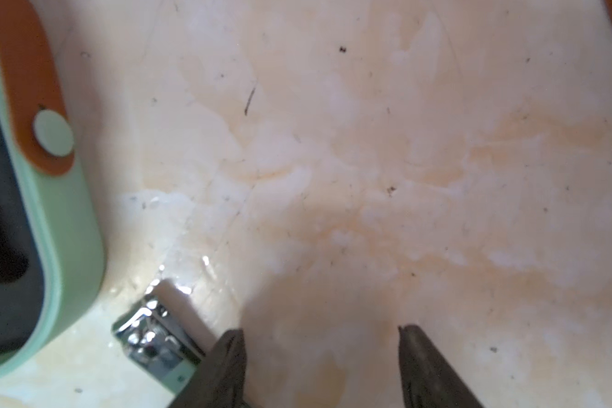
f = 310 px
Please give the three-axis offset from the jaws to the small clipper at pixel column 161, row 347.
4.9 cm to the left / 0.2 cm up / 0.2 cm forward
